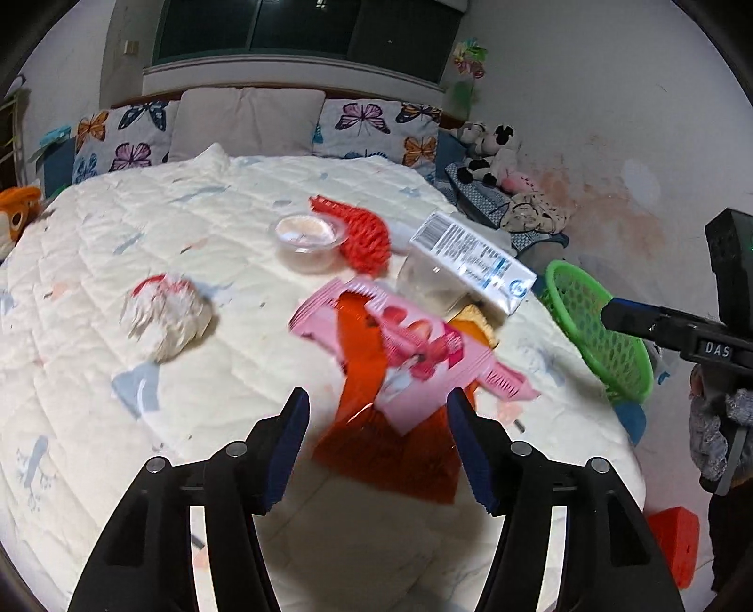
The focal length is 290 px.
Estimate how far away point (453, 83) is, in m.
1.439
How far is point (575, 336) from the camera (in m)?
0.283
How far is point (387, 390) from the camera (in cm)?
15.7
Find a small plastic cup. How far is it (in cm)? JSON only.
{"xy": [307, 238], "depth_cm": 22.7}
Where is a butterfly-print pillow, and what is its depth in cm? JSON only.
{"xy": [401, 132], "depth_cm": 101.6}
